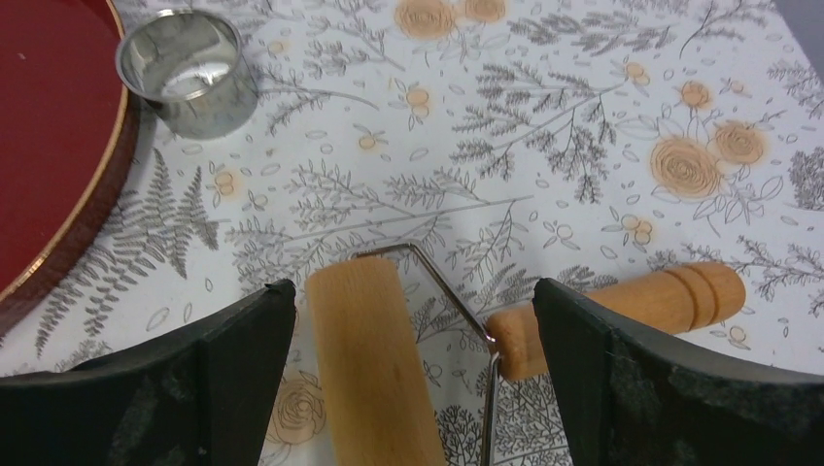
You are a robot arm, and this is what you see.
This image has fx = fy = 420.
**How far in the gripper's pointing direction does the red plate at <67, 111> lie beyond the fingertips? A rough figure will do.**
12 centimetres more.

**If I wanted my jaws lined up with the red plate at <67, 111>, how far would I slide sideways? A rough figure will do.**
Estimate: 19 centimetres to the left.

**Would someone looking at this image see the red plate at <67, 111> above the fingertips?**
Yes.

